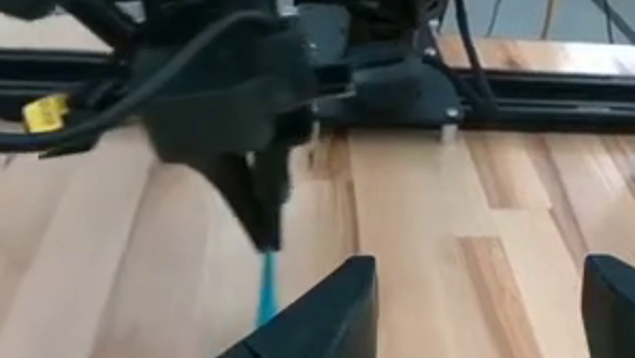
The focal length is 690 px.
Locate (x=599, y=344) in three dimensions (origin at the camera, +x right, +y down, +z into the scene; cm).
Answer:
(4.1, 2.4, 9.6)

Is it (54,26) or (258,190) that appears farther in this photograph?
(54,26)

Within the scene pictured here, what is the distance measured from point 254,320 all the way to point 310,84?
15.2cm

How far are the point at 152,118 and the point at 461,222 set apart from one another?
0.794 ft

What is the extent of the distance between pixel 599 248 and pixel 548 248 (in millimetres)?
36

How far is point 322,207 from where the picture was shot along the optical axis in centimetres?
46.1

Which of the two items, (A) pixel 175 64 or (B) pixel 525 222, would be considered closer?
(A) pixel 175 64

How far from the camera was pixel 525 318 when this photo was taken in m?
0.384

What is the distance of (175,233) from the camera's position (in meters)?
0.436

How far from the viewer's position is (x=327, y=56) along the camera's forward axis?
57.9 cm

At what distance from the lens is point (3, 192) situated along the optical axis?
18.27 inches

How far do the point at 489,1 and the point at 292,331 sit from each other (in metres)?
2.937

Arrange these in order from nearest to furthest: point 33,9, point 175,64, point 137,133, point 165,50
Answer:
1. point 33,9
2. point 175,64
3. point 165,50
4. point 137,133

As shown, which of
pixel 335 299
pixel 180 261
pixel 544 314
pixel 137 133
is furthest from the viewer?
pixel 137 133

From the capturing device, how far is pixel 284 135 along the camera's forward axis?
0.330 meters

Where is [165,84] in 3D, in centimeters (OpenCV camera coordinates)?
(-5.5, -3.5, 26.7)

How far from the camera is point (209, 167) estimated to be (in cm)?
33.8

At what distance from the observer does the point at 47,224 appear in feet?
1.446

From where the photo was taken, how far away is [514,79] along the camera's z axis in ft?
1.905

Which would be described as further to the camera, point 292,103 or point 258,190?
point 258,190

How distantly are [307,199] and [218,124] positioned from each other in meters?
0.197

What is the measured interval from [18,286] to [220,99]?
0.200 m

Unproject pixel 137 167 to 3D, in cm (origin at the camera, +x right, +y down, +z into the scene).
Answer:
(-11.9, -0.8, 49.0)
